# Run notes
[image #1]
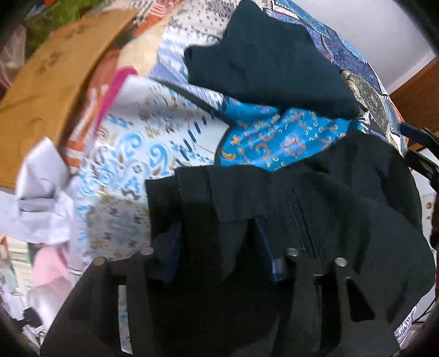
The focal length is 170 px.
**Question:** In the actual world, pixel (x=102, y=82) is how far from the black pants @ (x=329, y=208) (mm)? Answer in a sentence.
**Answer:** The actual distance between pixel (x=102, y=82) and the black pants @ (x=329, y=208) is close to 365 millimetres.

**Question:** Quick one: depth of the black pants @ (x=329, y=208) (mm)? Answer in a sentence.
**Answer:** The distance from the camera to the black pants @ (x=329, y=208) comes out to 118 millimetres.

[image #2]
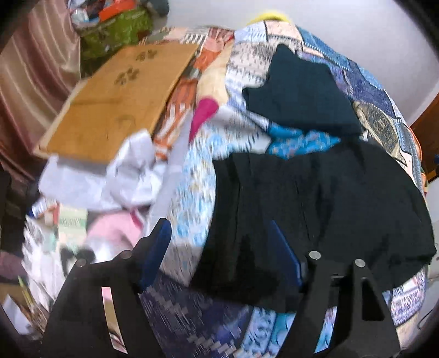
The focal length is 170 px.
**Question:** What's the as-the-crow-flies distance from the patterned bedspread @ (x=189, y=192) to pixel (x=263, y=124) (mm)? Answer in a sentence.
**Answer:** The distance separating the patterned bedspread @ (x=189, y=192) and pixel (x=263, y=124) is roughly 157 millimetres.

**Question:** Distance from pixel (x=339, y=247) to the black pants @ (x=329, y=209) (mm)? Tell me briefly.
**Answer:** Straight-line distance, the black pants @ (x=329, y=209) to pixel (x=339, y=247): 52 millimetres.

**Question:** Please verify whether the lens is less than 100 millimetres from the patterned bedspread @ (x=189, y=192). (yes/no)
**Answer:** No

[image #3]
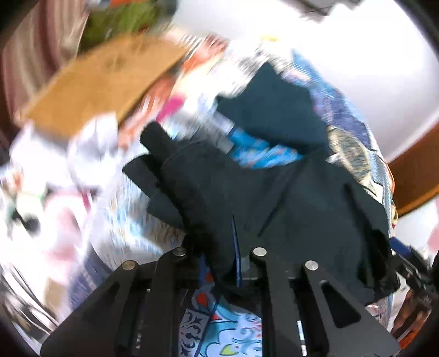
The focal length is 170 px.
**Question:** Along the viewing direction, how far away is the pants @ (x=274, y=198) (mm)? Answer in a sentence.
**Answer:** The scene depth at the pants @ (x=274, y=198) is 191 millimetres.

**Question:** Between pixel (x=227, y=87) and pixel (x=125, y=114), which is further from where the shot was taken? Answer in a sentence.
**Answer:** Out of pixel (x=125, y=114) and pixel (x=227, y=87), the one further from the camera is pixel (x=227, y=87).

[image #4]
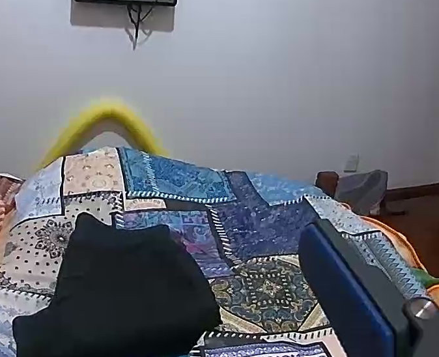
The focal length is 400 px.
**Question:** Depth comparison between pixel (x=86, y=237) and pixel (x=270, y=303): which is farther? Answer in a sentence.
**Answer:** Of the two, pixel (x=86, y=237) and pixel (x=270, y=303), the farther is pixel (x=86, y=237).

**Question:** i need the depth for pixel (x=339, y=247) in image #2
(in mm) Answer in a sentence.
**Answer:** From the lens, pixel (x=339, y=247) in image #2 is about 149 millimetres away.

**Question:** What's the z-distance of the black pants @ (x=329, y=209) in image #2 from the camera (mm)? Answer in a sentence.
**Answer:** The distance from the camera to the black pants @ (x=329, y=209) in image #2 comes out to 181 millimetres.

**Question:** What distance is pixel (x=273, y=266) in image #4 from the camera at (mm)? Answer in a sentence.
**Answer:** In camera coordinates, pixel (x=273, y=266) in image #4 has a depth of 656 millimetres.

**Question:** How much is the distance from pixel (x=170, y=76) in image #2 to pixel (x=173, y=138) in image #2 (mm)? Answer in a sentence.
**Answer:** Pixel (x=173, y=138) in image #2 lies at a distance from pixel (x=170, y=76) in image #2 of about 178 millimetres.

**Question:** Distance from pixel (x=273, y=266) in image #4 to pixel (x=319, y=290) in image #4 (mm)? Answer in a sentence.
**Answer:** The actual distance between pixel (x=319, y=290) in image #4 and pixel (x=273, y=266) in image #4 is close to 568 millimetres.

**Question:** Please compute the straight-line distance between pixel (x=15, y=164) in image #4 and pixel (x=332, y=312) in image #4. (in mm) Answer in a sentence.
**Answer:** The distance separating pixel (x=15, y=164) in image #4 and pixel (x=332, y=312) in image #4 is roughly 1711 millimetres.

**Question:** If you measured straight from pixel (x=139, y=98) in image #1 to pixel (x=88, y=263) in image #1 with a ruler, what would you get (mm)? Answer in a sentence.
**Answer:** The vector from pixel (x=139, y=98) in image #1 to pixel (x=88, y=263) in image #1 has a length of 133 millimetres.

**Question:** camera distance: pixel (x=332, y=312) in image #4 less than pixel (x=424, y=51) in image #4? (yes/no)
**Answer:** Yes

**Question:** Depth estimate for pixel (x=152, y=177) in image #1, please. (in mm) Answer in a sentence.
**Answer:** Pixel (x=152, y=177) in image #1 lies at roughly 131 millimetres from the camera.

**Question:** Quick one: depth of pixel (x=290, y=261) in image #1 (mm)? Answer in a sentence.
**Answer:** The depth of pixel (x=290, y=261) in image #1 is 70 millimetres.

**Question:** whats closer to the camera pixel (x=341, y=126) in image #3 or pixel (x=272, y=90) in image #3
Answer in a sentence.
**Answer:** Of pixel (x=341, y=126) in image #3 and pixel (x=272, y=90) in image #3, nearest the camera position is pixel (x=272, y=90) in image #3.

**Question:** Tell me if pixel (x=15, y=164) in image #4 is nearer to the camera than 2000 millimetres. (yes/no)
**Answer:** Yes

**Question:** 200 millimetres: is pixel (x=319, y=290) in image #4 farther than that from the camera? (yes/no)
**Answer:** No

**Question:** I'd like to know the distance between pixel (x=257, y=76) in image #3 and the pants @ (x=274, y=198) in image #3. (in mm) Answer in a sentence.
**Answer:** Pixel (x=257, y=76) in image #3 and the pants @ (x=274, y=198) in image #3 sit about 355 millimetres from each other.

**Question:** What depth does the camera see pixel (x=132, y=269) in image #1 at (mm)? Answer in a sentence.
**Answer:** Pixel (x=132, y=269) in image #1 appears at a camera distance of 61 millimetres.

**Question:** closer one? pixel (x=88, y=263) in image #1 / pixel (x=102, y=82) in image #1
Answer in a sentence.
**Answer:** Pixel (x=88, y=263) in image #1 and pixel (x=102, y=82) in image #1 differ in depth, and the closer of them is pixel (x=88, y=263) in image #1.

